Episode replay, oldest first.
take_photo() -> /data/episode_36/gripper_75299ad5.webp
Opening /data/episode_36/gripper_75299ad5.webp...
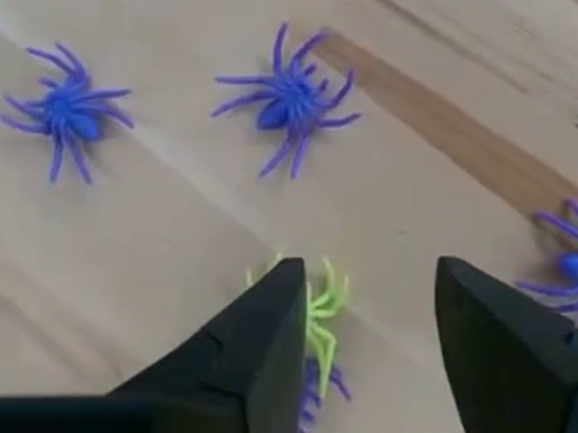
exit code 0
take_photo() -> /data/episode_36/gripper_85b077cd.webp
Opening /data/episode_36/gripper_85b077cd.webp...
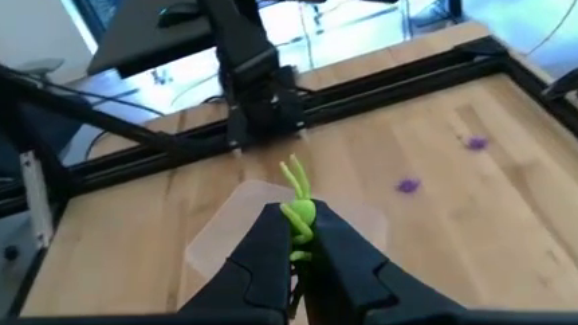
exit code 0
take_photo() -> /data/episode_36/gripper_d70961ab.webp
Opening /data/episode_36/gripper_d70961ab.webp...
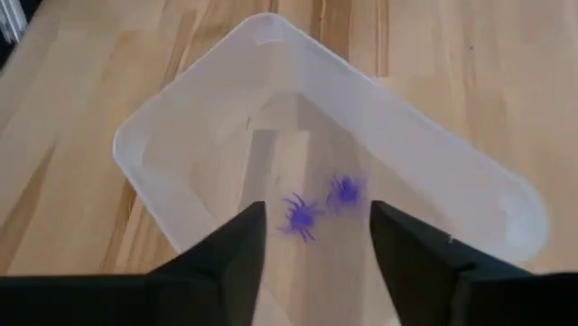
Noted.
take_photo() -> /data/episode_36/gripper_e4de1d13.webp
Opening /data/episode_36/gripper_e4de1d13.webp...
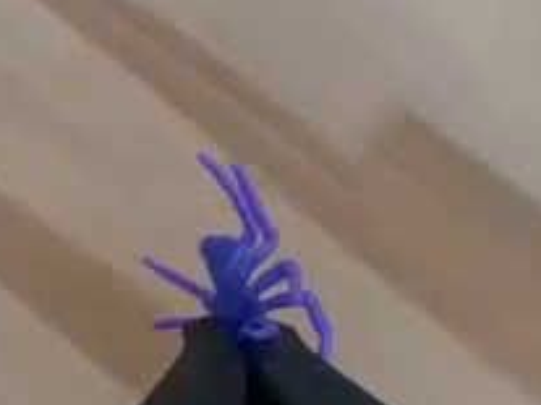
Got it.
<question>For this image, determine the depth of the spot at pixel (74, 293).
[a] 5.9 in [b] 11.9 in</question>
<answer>a</answer>
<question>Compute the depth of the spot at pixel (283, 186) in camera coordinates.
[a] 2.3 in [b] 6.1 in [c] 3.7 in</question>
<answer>b</answer>
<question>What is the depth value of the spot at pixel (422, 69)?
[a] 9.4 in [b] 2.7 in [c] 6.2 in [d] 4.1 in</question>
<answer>c</answer>
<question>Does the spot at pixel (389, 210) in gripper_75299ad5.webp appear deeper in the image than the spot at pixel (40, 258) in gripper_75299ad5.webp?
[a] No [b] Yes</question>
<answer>a</answer>
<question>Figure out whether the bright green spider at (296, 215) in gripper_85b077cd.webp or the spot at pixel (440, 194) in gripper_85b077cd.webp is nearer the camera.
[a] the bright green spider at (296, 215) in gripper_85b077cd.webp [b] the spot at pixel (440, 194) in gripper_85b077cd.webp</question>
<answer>a</answer>
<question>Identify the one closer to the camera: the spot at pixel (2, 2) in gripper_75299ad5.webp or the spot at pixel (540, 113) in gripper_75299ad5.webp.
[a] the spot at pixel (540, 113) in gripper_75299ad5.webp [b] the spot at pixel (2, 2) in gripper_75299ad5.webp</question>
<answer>a</answer>
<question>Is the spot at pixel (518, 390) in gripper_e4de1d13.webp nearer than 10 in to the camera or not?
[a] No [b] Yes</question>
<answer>b</answer>
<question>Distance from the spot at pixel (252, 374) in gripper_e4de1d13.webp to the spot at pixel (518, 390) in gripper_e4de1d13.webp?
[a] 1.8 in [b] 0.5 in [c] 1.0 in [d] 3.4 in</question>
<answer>d</answer>
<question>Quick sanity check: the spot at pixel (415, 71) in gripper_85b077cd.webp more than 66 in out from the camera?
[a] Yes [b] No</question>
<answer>b</answer>
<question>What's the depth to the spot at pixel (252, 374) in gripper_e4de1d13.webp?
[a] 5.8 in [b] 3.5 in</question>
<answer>b</answer>
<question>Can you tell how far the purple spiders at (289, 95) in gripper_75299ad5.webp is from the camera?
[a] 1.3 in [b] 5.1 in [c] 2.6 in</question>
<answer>b</answer>
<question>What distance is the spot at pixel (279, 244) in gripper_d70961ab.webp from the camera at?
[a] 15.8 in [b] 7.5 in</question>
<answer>b</answer>
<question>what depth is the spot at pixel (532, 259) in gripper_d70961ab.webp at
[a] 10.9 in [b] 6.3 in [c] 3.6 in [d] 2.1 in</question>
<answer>b</answer>
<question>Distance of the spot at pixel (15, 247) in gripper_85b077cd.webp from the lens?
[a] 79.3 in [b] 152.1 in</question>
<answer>a</answer>
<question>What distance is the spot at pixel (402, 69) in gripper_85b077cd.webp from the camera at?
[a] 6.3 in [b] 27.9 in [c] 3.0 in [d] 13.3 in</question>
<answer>b</answer>
